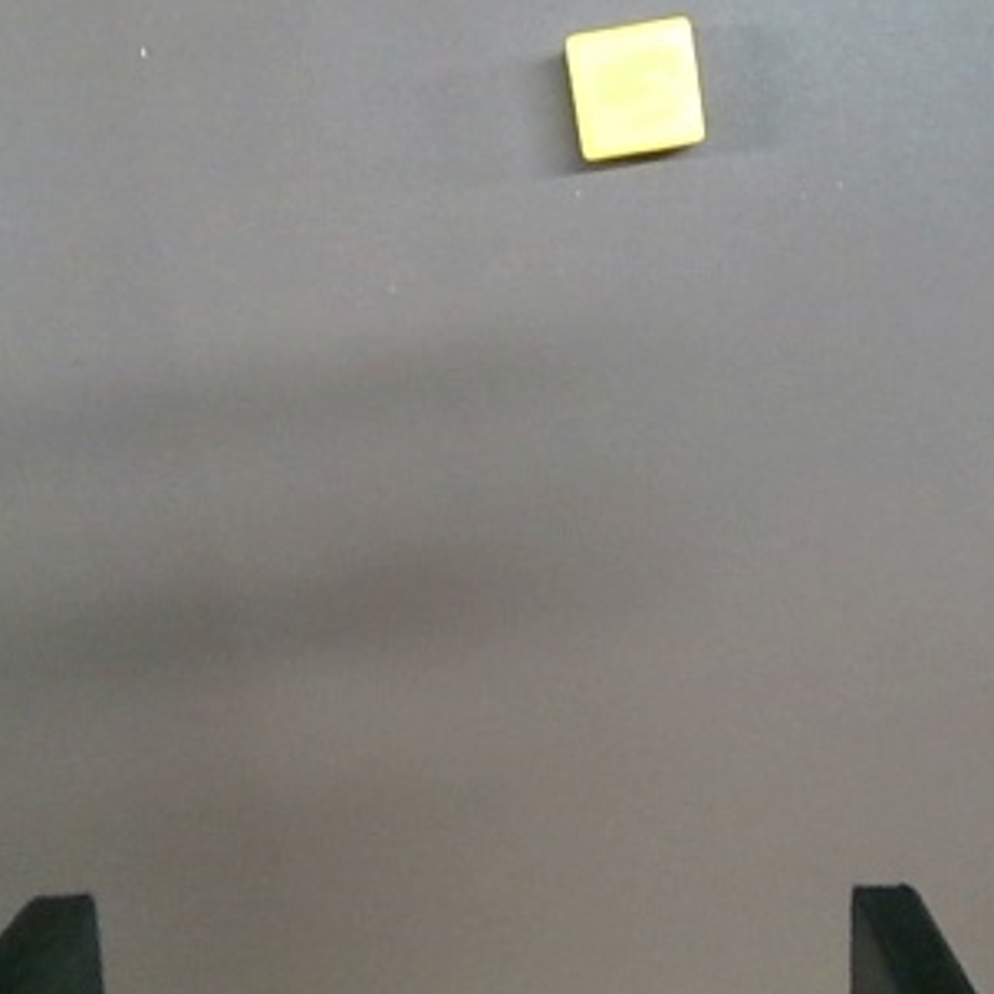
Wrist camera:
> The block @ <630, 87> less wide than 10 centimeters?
yes
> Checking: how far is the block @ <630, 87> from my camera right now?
20.2 inches
